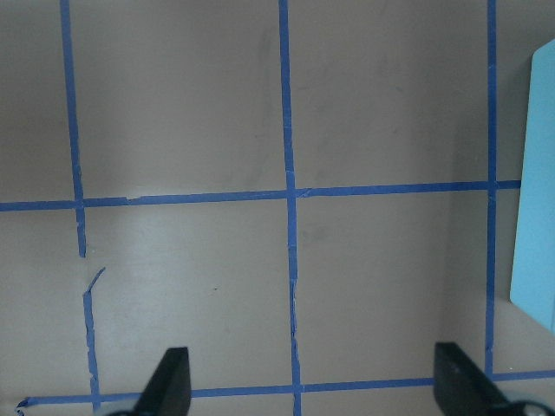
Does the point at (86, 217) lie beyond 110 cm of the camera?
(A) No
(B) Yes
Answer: (A) No
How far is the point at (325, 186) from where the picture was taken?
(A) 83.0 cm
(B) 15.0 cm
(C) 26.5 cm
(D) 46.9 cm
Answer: (D) 46.9 cm
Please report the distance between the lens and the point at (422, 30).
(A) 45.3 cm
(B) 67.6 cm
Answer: (A) 45.3 cm
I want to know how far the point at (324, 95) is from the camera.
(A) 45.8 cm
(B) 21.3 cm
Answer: (A) 45.8 cm
